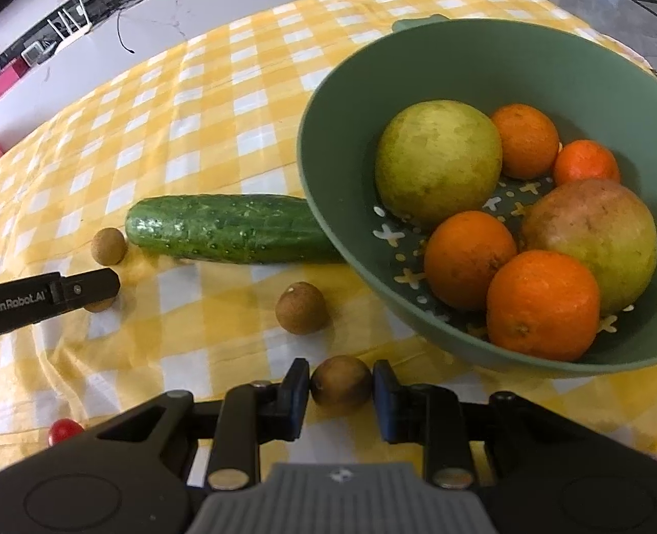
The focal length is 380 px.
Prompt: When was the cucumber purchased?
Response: The photo does not show when the cucumber was purchased.

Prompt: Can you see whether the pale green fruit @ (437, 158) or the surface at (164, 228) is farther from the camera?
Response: The surface at (164, 228)

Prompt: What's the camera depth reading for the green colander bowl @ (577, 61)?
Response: ~16.1 centimeters

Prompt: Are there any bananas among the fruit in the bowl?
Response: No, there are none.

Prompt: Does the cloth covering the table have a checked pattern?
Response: Yes, it does.

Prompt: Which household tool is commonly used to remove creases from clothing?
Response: An iron.

